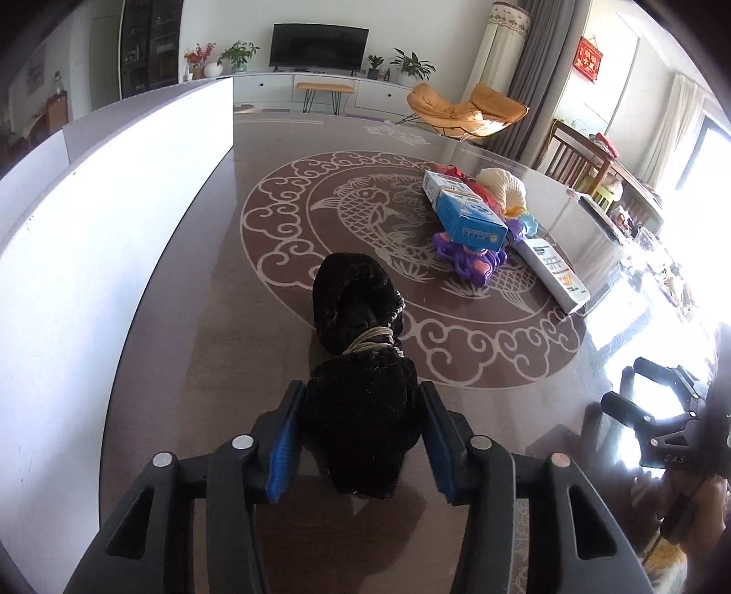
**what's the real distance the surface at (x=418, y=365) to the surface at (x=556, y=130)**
2629 mm.

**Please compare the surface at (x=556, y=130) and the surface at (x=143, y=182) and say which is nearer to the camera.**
The surface at (x=143, y=182).

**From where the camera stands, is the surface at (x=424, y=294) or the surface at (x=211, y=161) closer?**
The surface at (x=424, y=294).

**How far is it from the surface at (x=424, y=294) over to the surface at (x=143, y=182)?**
206 mm.

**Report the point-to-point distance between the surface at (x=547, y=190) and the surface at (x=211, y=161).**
618 mm.

